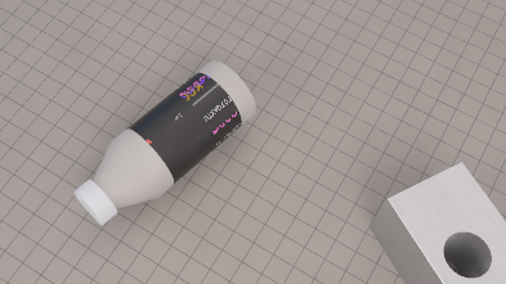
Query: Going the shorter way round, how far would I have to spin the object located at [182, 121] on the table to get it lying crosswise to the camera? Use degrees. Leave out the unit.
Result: 45
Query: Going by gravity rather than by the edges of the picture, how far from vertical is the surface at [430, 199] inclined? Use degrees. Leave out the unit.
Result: 90
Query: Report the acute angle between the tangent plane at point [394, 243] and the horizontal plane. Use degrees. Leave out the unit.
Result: 90
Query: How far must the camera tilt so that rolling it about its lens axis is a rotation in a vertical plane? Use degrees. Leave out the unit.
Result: 64
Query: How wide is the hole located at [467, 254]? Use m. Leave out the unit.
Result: 0.029
